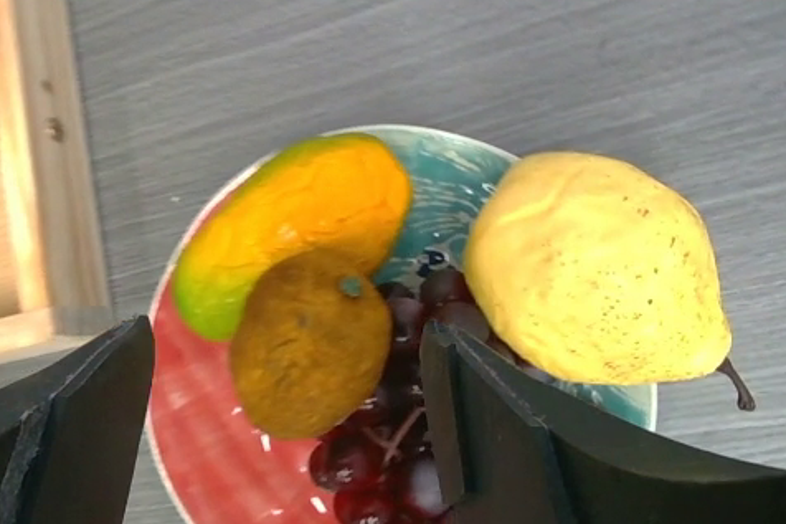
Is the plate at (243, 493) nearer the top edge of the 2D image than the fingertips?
No

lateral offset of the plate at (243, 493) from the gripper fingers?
23 mm left

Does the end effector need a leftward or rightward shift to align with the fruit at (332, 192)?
Right

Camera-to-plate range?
292 mm

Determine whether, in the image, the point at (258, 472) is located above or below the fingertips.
Below

